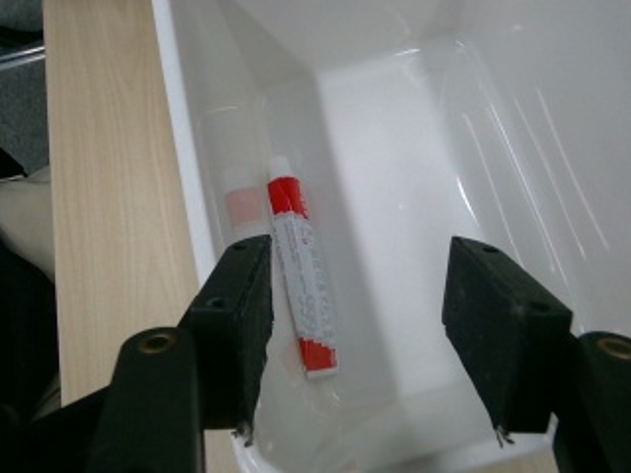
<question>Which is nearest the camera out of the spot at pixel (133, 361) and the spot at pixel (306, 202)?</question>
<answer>the spot at pixel (133, 361)</answer>
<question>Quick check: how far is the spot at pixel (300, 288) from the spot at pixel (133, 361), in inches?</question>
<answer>7.0 inches</answer>
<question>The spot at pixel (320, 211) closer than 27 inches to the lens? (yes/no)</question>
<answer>yes</answer>
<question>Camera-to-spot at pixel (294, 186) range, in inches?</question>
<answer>10.3 inches</answer>
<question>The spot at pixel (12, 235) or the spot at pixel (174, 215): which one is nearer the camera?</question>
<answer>the spot at pixel (174, 215)</answer>
